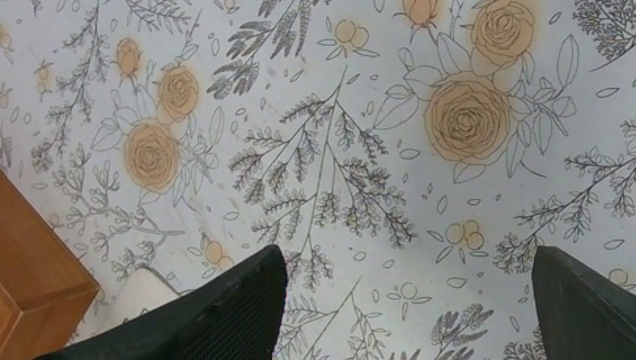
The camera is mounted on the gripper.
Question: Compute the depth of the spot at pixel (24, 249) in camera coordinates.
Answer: 0.357 m.

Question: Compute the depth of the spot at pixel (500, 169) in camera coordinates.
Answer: 0.237 m.

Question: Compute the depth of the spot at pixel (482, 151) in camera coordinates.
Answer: 0.240 m.

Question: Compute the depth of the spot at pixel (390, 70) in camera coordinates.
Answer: 0.258 m.

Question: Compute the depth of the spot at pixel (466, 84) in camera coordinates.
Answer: 0.241 m.

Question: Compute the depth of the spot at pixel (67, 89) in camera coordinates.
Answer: 0.361 m.

